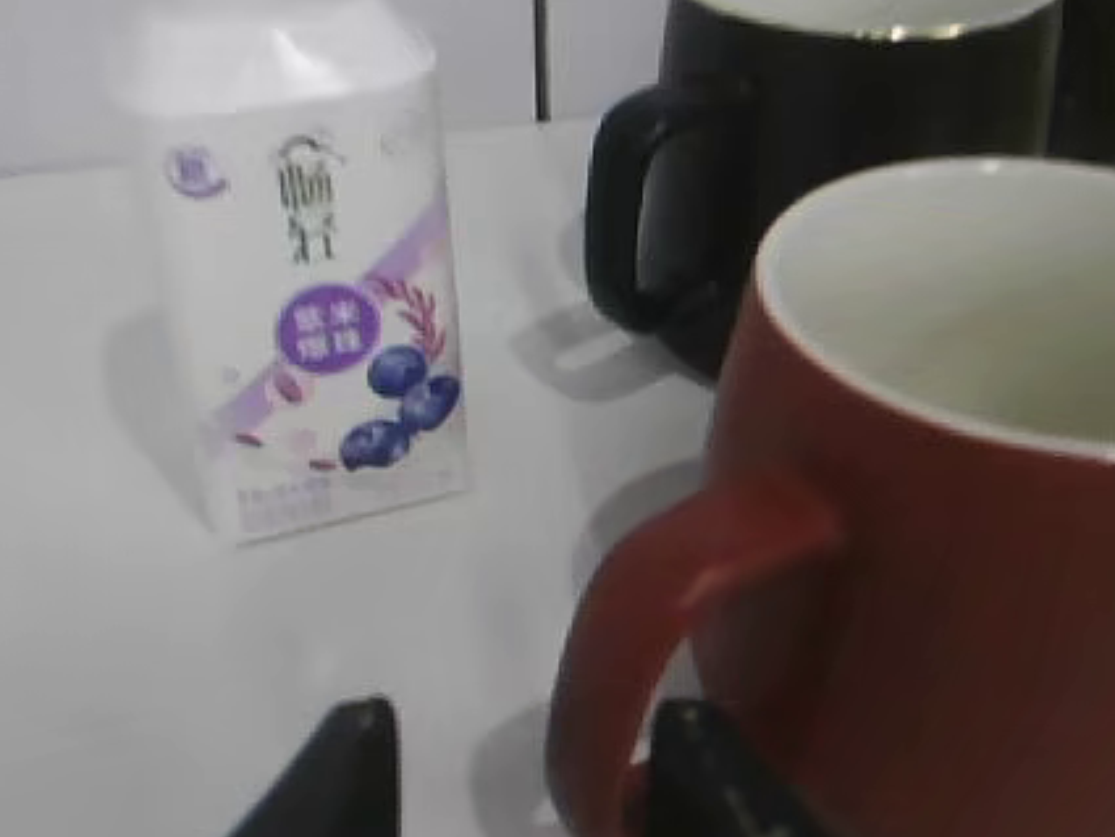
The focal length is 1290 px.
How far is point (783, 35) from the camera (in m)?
0.252
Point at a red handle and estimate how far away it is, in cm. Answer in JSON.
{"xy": [741, 531], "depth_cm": 16.2}
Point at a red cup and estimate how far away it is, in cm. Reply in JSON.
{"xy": [993, 570], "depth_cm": 15.3}
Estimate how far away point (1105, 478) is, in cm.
14.4
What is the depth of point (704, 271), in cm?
28.4
